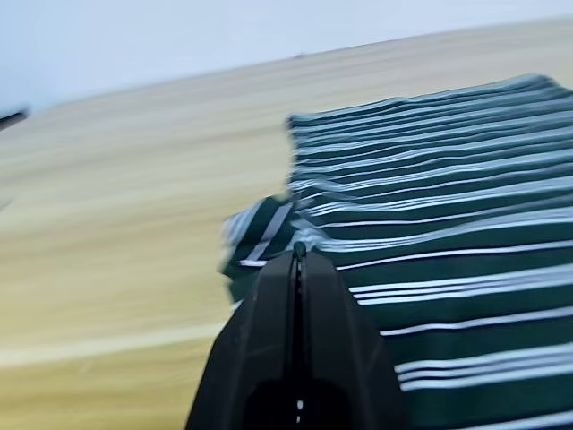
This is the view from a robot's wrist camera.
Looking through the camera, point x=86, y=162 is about 34.6 centimeters away.
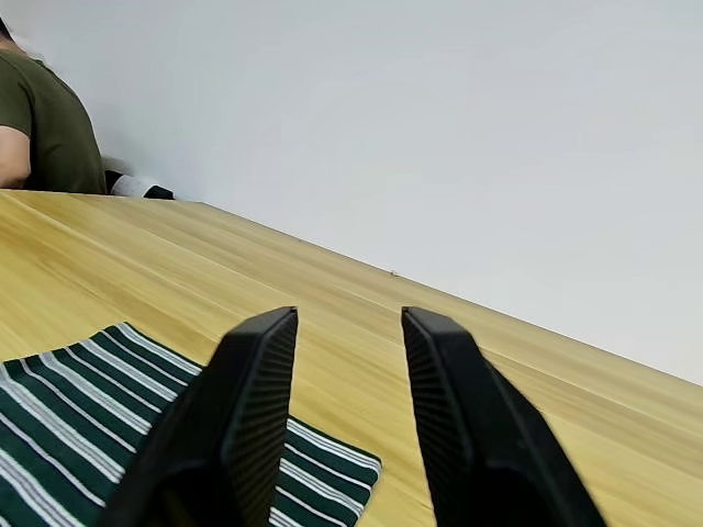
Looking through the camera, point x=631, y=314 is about 59.9 centimeters away.
